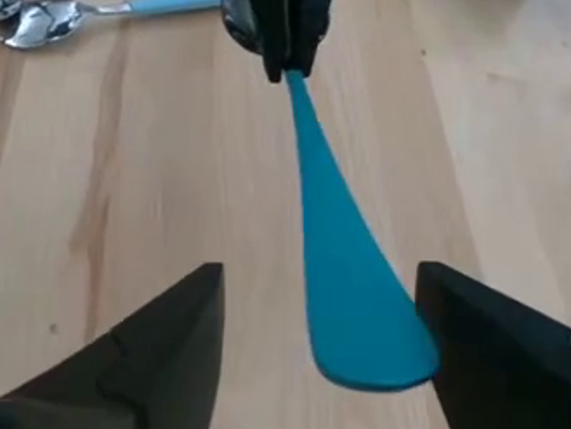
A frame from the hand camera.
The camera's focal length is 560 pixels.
(1) Is it the spot at pixel (387, 415) or the spot at pixel (167, 297) that's closer to the camera?
Solution: The spot at pixel (167, 297)
(2) Is it the blue handle seen at (353, 289) or the spot at pixel (556, 259) that's closer to the camera?
Solution: The blue handle seen at (353, 289)
(3) Is it the spot at pixel (441, 310) or the spot at pixel (228, 115) that's closer to the camera?
Solution: The spot at pixel (441, 310)
(4) Is it the spot at pixel (315, 287) or the spot at pixel (101, 283) that's closer to the camera?
Solution: The spot at pixel (315, 287)
(5) Please estimate how far the spot at pixel (315, 287) lies from the blue handle seen at (353, 289).
Solution: Around 0.007 metres
